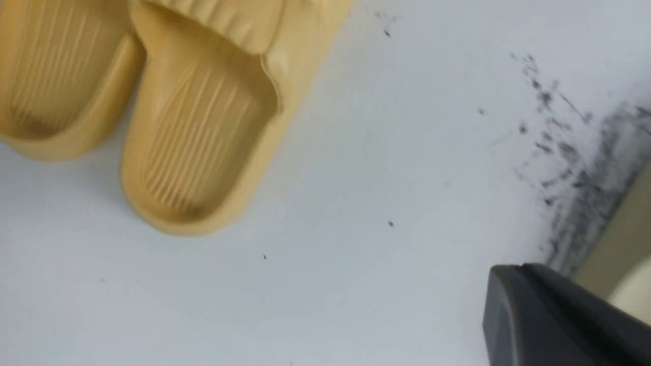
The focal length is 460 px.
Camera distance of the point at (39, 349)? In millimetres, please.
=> 327
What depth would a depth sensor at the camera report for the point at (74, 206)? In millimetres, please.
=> 318
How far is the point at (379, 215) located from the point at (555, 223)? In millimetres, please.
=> 108
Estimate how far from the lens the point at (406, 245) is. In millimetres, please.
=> 297
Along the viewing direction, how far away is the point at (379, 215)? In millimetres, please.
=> 297
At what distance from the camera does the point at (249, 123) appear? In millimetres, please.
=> 278
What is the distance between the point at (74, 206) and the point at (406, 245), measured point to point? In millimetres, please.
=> 226
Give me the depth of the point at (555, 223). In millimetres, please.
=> 286
